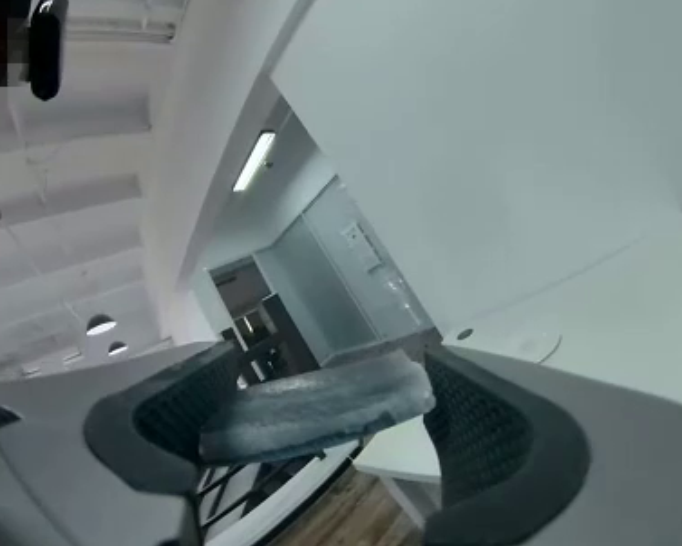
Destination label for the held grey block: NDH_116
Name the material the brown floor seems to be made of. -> Wood or wood-look planks
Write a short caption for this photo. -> Gripper holding a grey block in an office
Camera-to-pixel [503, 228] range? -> approx. 0.82 m
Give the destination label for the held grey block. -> The held grey block's destination label is NDH_116.
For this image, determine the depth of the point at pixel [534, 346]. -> approx. 0.62 m
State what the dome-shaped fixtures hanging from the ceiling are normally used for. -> Lighting the room
